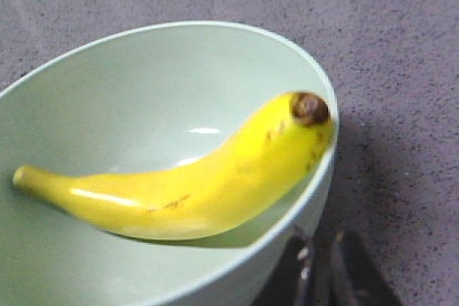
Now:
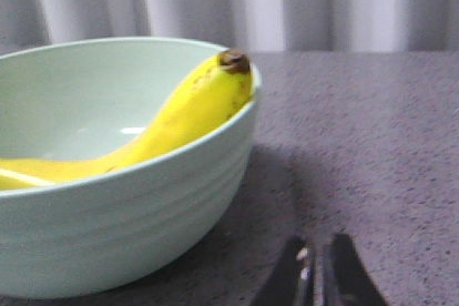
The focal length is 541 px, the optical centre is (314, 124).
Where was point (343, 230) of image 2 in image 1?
[430, 234]
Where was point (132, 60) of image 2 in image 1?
[189, 46]
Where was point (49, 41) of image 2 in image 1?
out of view
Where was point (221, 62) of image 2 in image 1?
[294, 113]
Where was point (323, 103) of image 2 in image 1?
[395, 44]
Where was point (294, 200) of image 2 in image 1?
[374, 191]
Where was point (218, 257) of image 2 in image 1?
hidden
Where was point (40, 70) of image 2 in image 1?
[95, 68]
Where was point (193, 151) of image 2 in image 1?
[277, 237]
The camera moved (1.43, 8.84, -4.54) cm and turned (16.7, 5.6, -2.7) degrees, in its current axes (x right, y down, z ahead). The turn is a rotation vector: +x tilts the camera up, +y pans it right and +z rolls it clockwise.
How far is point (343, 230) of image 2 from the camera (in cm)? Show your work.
In image 1: (430, 234)
Lens distortion: small
Corrected for the turn = (430, 234) rotated by (-16.7, -5.6, 2.7) degrees = (375, 415)
Shift in y = 415 - 230 = 185 px
Pixels from centre = 415 - 124 = 291 px
Depth = (focal length · move down - pixels from centre · move ahead) / shift = (541 · 8.84 - 291 · (-4.54)) / 185 = (4782.44 - (-1321.14)) / 185 = 6103.58 / 185 = 33.0 cm
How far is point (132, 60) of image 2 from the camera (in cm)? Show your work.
In image 1: (189, 46)
Lens distortion: small
Corrected for the turn = (189, 46) rotated by (-16.7, -5.6, 2.7) degrees = (132, 198)
Shift in y = 198 - 60 = 138 px
Pixels from centre = 198 - 124 = 74 px
Depth = (focal length · move down - pixels from centre · move ahead) / shift = (541 · 8.84 - 74 · (-4.54)) / 138 = (4782.44 - (-335.96)) / 138 = 5118.4 / 138 = 37.1 cm
